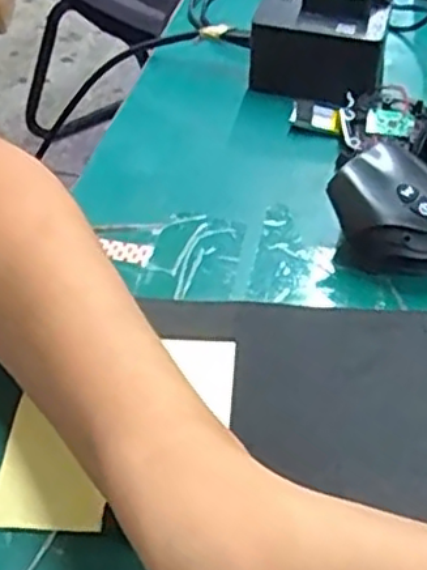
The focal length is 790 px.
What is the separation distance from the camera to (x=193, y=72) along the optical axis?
49.9 centimetres

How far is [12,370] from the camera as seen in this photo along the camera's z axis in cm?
29.0

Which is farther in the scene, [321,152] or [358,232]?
[321,152]

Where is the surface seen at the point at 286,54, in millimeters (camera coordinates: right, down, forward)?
(43, -136, 459)

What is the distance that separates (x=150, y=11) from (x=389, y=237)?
37.06 inches

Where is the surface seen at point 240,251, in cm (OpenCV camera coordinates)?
(1.3, -1.6, 37.7)

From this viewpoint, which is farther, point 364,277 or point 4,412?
point 364,277

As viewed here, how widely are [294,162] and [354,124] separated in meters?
0.04

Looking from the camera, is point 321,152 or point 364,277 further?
point 321,152

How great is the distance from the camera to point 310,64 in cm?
45.8

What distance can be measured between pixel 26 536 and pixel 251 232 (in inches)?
6.84

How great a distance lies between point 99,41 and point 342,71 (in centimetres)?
148.4

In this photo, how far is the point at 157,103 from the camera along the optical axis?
0.46 metres

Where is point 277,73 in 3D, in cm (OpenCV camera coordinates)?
(3.9, -12.7, 46.9)

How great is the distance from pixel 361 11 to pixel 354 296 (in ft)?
0.62

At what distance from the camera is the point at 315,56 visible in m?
0.45

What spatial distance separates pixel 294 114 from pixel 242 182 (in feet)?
0.20

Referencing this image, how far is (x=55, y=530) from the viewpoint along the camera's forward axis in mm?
278

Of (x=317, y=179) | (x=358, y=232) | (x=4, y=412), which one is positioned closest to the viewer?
(x=4, y=412)

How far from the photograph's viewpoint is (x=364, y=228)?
0.35m

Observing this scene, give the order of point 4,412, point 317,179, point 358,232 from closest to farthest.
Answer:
point 4,412 → point 358,232 → point 317,179

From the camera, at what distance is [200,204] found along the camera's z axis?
1.301 ft

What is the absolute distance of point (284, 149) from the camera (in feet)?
1.44
